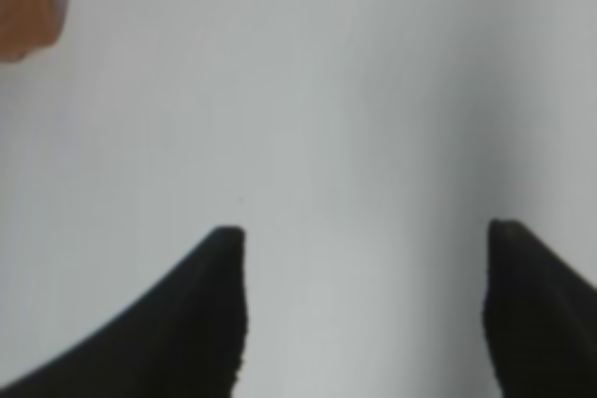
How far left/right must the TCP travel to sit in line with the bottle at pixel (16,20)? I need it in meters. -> 0.216 left
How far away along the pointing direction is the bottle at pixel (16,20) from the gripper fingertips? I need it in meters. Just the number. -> 0.287
